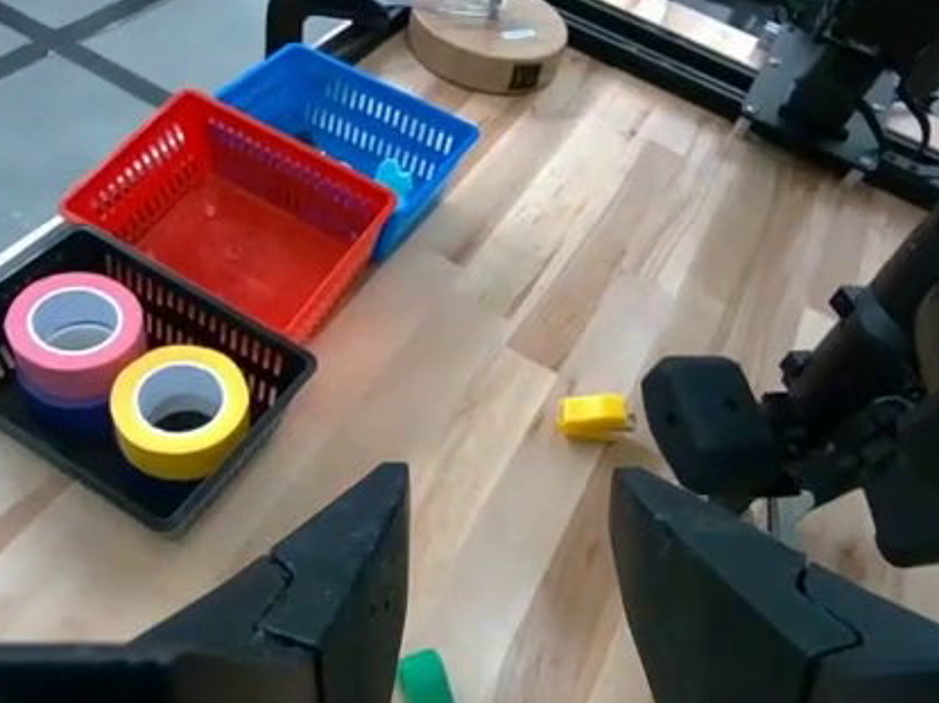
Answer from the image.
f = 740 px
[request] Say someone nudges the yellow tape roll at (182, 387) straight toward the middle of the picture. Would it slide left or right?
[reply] right
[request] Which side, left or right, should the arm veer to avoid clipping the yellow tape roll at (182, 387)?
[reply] right
